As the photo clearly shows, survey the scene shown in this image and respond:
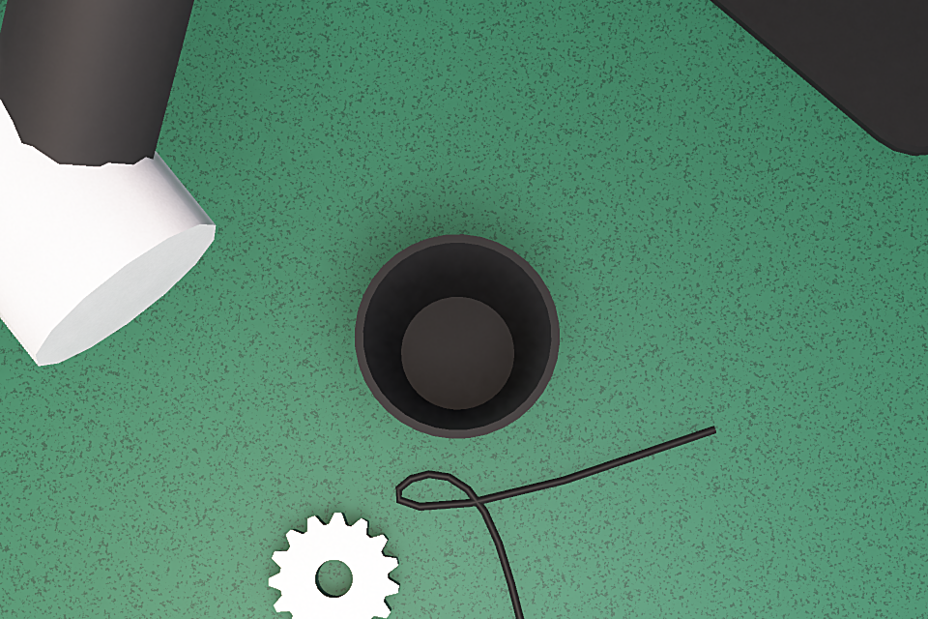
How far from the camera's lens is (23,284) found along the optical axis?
39.4 centimetres

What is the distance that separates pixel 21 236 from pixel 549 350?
9.48 inches

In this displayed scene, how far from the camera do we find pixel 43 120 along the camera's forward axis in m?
0.391

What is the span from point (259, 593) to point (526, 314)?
0.152m

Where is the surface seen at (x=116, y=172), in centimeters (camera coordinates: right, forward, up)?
(-8.2, 39.8, 3.2)

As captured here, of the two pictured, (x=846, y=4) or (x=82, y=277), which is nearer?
(x=82, y=277)

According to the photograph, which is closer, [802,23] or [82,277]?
[82,277]

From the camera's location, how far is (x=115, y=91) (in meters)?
0.391

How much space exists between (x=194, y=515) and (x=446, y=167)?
0.554ft

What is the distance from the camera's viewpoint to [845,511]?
0.659 metres

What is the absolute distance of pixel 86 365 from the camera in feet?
2.181

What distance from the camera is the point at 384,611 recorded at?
63.8 centimetres

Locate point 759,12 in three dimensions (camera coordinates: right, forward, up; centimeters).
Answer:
(11.7, 67.0, 11.8)

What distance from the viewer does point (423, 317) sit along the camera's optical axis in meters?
0.663

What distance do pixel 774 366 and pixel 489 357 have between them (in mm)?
112

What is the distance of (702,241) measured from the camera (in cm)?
67.0

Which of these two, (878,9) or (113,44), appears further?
(878,9)
